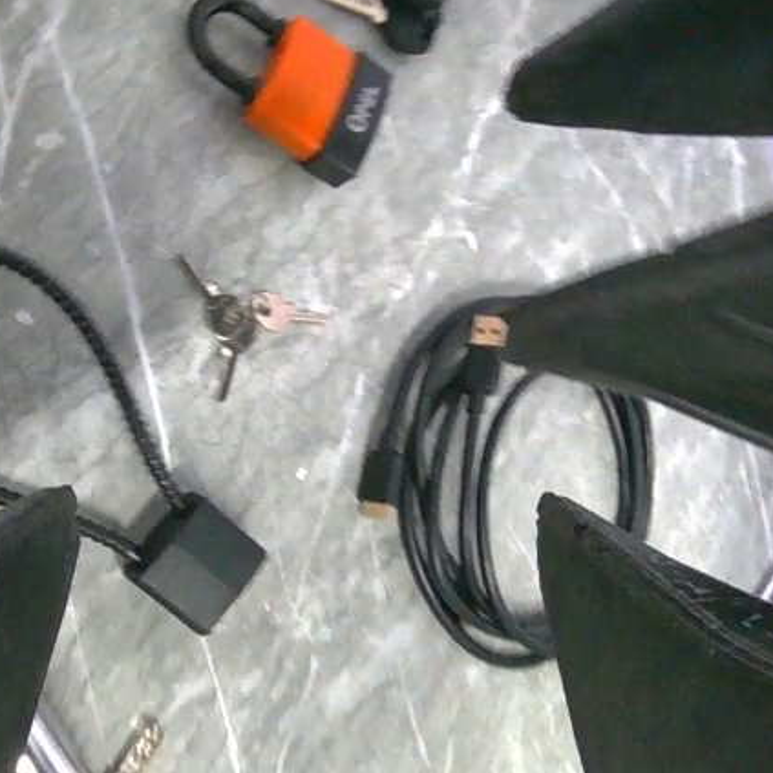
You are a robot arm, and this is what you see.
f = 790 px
[request] How big is the small orange padlock along its longest side, in inches?
[reply] 2.8
[request] How much jaw opening does the small orange padlock require, in inches?
[reply] 1.6
[request] What is the Euclidean distance between the key @ (278,313) and the small orange padlock @ (315,99), in inches?
[reply] 2.9
[request] What depth does the camera see the key @ (278,313) at, in inches?
[reply] 11.0
